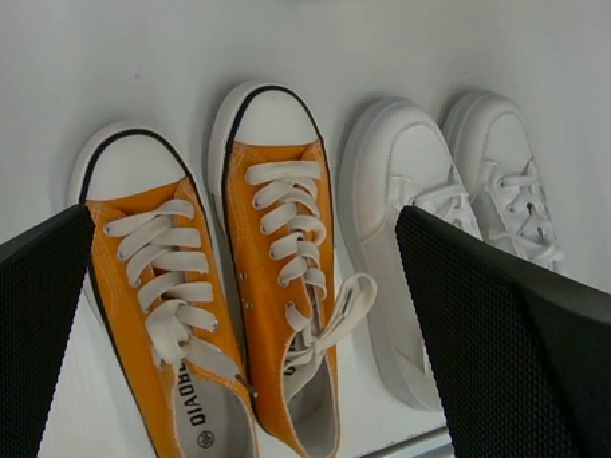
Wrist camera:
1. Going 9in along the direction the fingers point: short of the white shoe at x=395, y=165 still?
No
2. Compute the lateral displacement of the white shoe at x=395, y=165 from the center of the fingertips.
4.2in right
